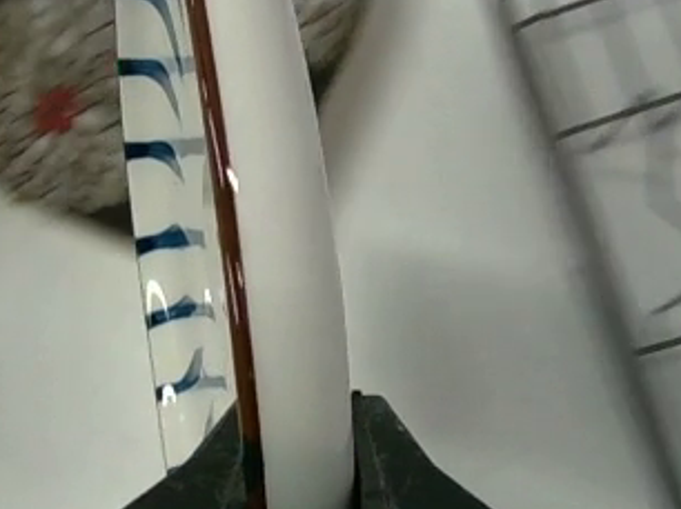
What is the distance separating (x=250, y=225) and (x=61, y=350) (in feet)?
1.281

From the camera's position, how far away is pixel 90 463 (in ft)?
1.459

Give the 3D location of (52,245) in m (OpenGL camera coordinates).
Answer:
(-0.158, 0.005, -0.477)

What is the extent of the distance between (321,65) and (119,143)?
0.110 metres

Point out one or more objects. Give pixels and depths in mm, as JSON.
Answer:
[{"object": "plate", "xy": [254, 181], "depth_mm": 101}]

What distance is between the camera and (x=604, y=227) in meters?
0.432

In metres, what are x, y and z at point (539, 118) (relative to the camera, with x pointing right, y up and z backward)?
(0.101, 0.069, -0.451)

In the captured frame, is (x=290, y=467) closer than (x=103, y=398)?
Yes

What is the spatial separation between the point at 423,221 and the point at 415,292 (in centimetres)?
3.7

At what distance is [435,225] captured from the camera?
1.464 feet

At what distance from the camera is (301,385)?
0.330 feet

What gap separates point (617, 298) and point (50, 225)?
0.301 m

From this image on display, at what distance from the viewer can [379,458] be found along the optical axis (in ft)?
0.348

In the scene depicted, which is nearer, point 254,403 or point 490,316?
point 254,403

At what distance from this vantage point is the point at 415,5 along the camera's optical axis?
477 millimetres

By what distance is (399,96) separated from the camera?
46.6cm

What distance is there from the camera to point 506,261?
436 mm

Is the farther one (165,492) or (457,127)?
(457,127)
